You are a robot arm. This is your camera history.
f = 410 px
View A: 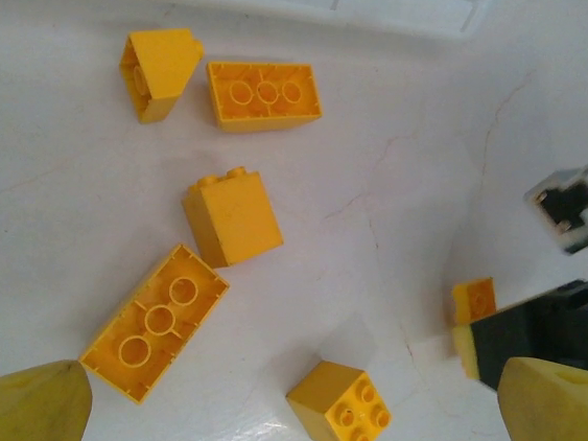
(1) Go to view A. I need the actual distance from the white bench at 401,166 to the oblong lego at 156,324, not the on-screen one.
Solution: roughly 20.2cm
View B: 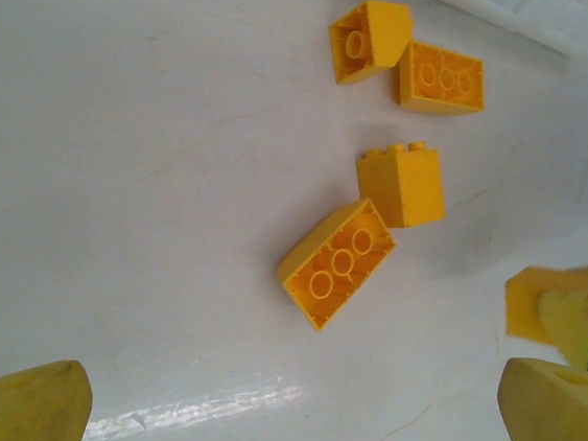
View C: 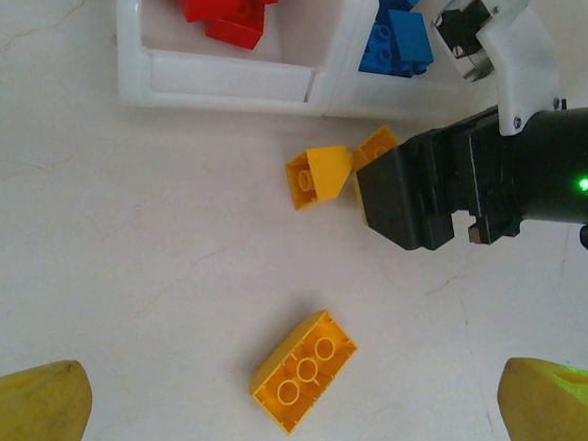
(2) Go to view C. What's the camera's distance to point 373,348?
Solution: roughly 27.4cm
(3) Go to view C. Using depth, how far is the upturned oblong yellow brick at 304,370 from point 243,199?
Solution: roughly 10.7cm
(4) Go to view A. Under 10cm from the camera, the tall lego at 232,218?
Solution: no
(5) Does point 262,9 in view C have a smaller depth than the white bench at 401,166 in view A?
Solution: yes
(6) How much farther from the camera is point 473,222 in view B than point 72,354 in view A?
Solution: 11.1cm
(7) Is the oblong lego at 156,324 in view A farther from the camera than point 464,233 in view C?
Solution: no
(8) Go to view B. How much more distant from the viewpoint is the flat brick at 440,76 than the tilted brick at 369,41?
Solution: roughly 3.7cm
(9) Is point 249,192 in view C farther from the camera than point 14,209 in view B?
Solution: yes
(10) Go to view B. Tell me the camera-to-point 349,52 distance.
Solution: roughly 21.6cm
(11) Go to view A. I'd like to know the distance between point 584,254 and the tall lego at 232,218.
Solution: roughly 39.5cm
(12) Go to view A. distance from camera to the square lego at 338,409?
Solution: roughly 19.7cm
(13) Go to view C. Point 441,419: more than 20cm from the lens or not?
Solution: yes
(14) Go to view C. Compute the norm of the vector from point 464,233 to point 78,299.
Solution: roughly 27.6cm
